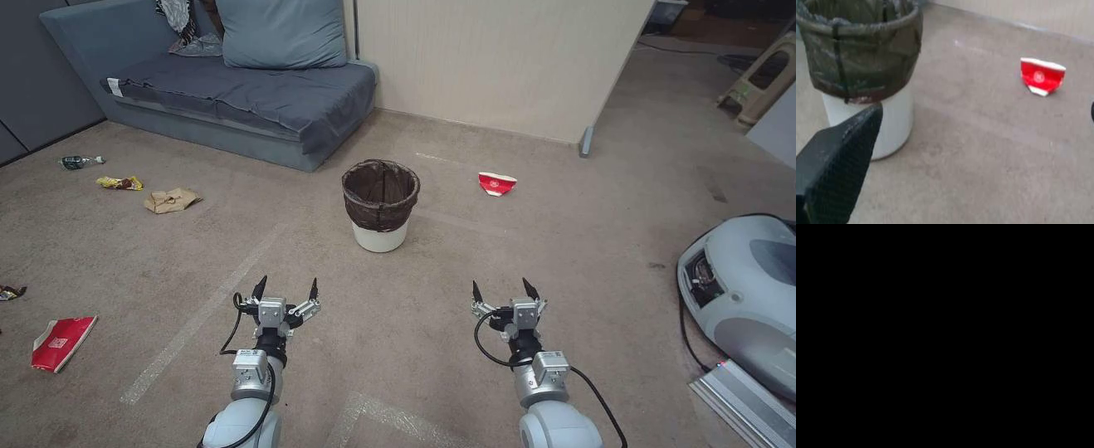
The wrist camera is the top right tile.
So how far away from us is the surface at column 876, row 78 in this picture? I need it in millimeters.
437
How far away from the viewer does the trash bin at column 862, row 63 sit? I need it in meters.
0.417
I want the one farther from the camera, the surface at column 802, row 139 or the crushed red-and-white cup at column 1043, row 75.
crushed red-and-white cup at column 1043, row 75
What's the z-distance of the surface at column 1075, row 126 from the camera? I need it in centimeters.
65.7
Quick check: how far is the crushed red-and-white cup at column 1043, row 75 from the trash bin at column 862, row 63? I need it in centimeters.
60.1
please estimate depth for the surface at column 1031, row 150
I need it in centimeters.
58.4
